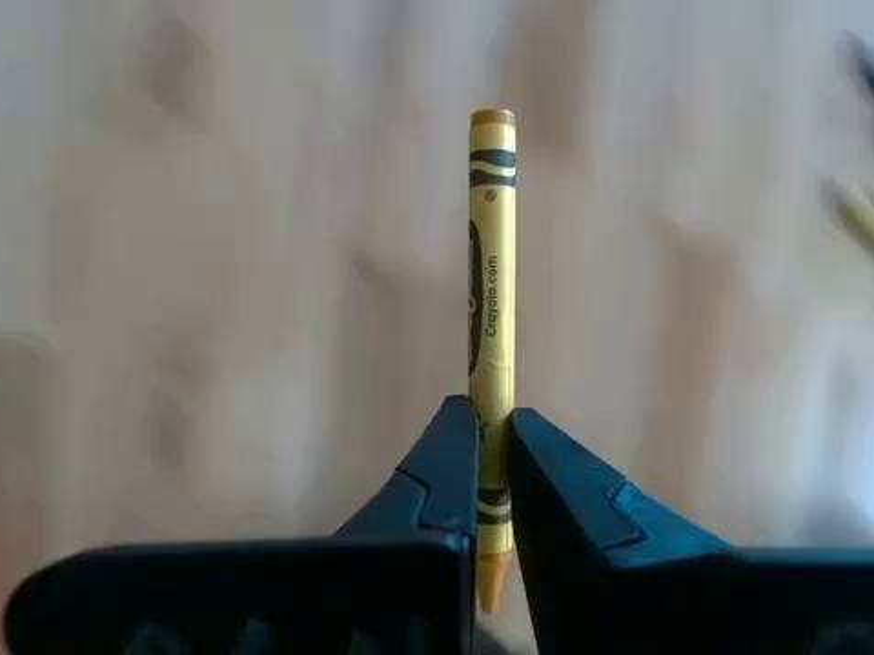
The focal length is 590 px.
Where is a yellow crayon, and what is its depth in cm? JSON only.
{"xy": [494, 120], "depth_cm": 9.8}
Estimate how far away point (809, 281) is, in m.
0.258
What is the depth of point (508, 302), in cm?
10.1
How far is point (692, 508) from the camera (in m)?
0.259
